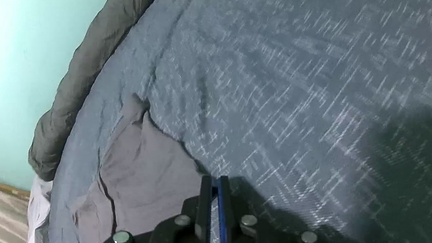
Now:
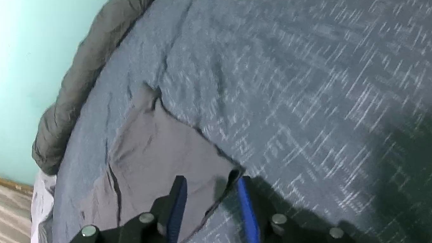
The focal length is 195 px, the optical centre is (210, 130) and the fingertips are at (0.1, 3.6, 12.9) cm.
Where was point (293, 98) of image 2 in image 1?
[270, 117]
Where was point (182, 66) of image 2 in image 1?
[169, 78]
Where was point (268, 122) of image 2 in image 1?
[246, 141]
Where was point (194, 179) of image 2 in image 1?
[176, 192]
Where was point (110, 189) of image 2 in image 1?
[103, 195]
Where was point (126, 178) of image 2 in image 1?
[114, 186]
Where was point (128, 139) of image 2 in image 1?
[117, 149]
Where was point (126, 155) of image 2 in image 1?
[115, 164]
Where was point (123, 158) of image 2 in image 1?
[112, 166]
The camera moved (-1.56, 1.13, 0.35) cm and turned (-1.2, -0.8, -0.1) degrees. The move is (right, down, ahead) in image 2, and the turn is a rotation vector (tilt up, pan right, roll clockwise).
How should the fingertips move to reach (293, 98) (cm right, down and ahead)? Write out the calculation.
Match in image 1: (270, 117)
Lens distortion: too large to triangulate
Depth ≈ 13.6 cm
Right of the camera ≈ 6.2 cm
Down from the camera ≈ -2.4 cm
From the fingertips = (right, down, depth) − fingertips = (6.2, -2.4, 13.6) − (0.1, 3.6, 12.9) = (6.1, -6.0, 0.7) cm
Between the fingers? no
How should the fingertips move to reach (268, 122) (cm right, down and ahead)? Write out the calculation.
Match in image 1: (246, 141)
Lens distortion: too large to triangulate
Depth ≈ 14.5 cm
Right of the camera = (x − centre x) × depth ÷ focal length = (268 − 210) × 14.5 ÷ 195 = 4.3 cm
Down from the camera = (y − centre y) × depth ÷ focal length = (122 − 130) × 14.5 ÷ 195 = -0.6 cm
From the fingertips = (right, down, depth) − fingertips = (4.3, -0.6, 14.5) − (0.1, 3.6, 12.9) = (4.2, -4.2, 1.6) cm
Between the fingers? no
